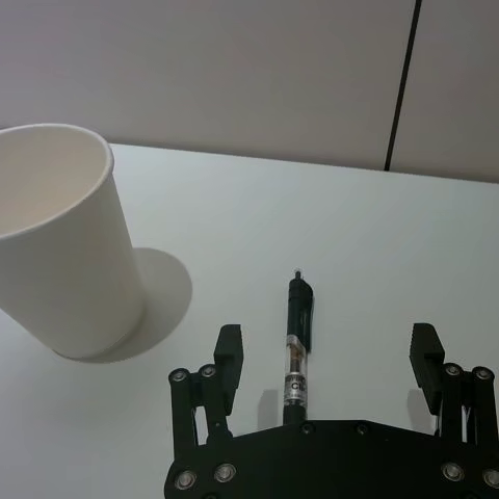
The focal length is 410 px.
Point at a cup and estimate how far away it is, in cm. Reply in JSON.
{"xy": [51, 257], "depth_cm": 17.6}
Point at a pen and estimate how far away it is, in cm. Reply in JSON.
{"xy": [300, 293], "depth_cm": 27.0}
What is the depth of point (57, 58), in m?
0.354
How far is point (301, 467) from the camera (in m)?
0.104
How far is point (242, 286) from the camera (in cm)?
28.5
